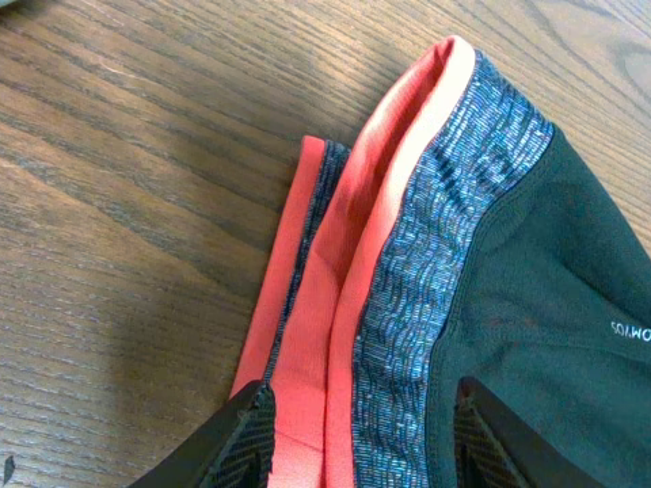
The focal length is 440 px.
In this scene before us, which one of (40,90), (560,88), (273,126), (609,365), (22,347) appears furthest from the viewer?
(560,88)

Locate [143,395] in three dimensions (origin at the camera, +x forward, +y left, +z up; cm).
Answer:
(14.6, 5.9, -4.9)

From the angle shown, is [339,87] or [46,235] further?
[339,87]

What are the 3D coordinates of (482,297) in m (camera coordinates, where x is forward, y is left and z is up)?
(0.188, -0.068, -0.023)

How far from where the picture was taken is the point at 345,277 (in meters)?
0.160

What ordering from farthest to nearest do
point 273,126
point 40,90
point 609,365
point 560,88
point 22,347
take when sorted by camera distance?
point 560,88, point 609,365, point 273,126, point 40,90, point 22,347

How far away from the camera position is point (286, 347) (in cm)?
15.0

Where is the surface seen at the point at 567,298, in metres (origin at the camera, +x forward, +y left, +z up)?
(0.209, -0.119, -0.027)

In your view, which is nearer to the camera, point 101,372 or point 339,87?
point 101,372

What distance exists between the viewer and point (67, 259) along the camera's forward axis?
149mm

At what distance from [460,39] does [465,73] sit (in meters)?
0.013

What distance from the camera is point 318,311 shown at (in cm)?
15.6

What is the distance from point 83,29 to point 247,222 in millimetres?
96

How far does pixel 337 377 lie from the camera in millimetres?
149

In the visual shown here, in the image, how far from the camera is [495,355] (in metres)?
0.186

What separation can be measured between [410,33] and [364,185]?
0.119 meters

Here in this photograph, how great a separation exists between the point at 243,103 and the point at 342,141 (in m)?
0.046

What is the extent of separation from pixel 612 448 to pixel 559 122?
0.185 meters

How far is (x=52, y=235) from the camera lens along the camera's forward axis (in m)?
0.150

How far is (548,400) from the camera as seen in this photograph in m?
0.195

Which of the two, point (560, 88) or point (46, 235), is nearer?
point (46, 235)

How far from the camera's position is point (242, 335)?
0.532ft

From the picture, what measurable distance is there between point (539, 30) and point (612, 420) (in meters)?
0.242
